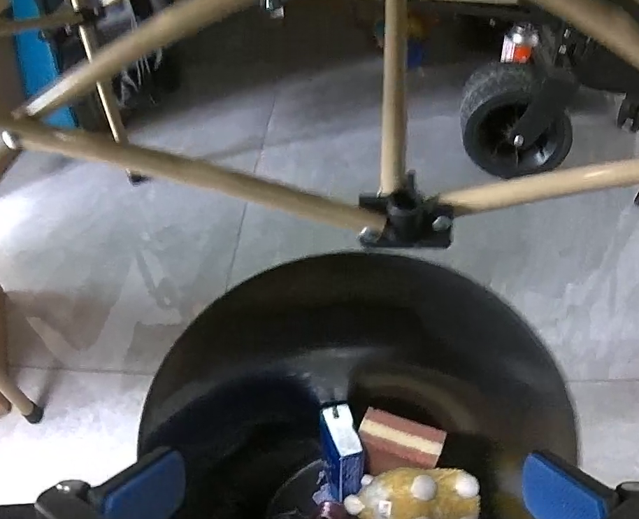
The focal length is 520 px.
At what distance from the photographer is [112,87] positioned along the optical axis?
0.703 m

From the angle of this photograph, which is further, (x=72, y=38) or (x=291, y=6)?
(x=291, y=6)

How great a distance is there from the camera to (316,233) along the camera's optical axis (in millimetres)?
709

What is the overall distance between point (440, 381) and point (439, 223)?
0.168 metres

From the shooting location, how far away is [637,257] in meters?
0.649

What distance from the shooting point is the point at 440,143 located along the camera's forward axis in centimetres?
83.2

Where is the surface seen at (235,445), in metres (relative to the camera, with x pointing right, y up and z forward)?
(-0.063, -0.133, 0.357)

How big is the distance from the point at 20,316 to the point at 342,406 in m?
0.504

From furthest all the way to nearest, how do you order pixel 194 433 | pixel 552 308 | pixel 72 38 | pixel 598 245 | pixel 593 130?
pixel 593 130 > pixel 72 38 > pixel 598 245 > pixel 552 308 > pixel 194 433

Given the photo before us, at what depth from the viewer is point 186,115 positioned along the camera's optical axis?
3.117ft

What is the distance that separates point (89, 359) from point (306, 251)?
31.2 cm

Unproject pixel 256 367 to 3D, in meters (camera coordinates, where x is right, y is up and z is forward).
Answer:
(-0.042, -0.071, 0.339)

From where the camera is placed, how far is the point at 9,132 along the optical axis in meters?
0.230

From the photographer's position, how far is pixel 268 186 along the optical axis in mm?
256

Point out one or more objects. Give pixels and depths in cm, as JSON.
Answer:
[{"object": "striped sponge block", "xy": [400, 438], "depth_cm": 39.8}, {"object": "yellow spotted plush", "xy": [416, 504], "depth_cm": 31.8}, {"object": "blue carton", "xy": [340, 448], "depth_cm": 38.7}, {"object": "black-wheeled cart", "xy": [518, 126], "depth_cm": 68.6}, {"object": "black round bin", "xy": [368, 315], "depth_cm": 34.4}]

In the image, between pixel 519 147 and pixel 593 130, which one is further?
pixel 593 130

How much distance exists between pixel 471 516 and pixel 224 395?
20.2 centimetres

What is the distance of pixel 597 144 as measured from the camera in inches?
32.93
